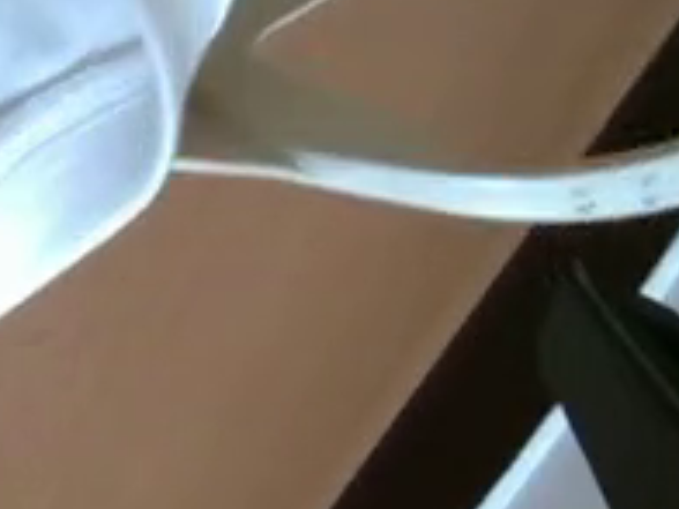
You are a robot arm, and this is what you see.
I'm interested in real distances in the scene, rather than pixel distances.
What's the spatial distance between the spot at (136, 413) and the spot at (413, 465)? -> 18.6cm
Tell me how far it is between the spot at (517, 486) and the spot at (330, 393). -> 11.5cm
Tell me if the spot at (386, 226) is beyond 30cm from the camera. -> Yes
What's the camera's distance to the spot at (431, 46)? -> 61.2cm
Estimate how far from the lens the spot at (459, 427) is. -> 70.0cm
